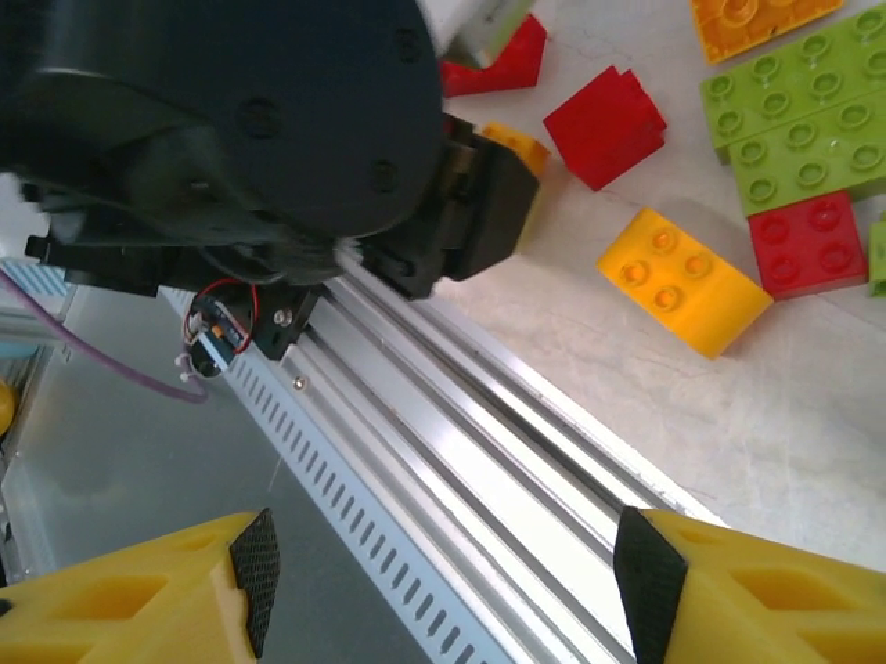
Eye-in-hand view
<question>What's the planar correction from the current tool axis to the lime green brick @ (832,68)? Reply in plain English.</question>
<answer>Aligning the claw with the lime green brick @ (832,68) in the gripper's frame takes 143 mm right and 73 mm up.</answer>
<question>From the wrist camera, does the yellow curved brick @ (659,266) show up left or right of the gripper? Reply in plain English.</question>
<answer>With respect to the fingers, the yellow curved brick @ (659,266) is located on the right.</answer>
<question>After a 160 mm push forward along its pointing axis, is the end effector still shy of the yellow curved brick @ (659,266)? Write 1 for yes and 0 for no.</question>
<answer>0</answer>
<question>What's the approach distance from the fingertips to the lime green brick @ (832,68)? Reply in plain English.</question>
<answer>The remaining forward travel before the fingers are even with the lime green brick @ (832,68) is 153 mm.</answer>
